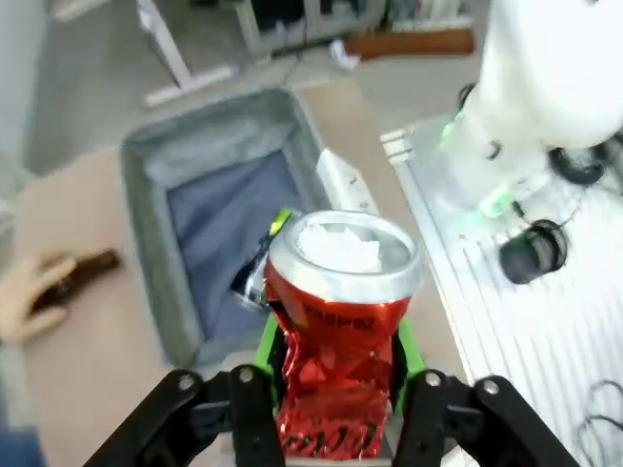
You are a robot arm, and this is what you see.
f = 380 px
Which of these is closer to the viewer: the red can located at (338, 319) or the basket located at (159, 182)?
The red can.
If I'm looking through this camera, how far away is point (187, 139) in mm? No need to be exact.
About 457 mm.
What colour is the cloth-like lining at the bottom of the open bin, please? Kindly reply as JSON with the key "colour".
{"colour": "blue"}
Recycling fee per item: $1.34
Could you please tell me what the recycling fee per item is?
The recycling fee is $1.34 per item.
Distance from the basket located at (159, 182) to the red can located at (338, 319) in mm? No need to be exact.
About 432 mm.
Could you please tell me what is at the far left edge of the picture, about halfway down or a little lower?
A person's hand
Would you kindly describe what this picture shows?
A robot gripper holds a crushed drink can above a work surface, with an open bin behind it, a person's hand to the left and white robotic equipment to the right.
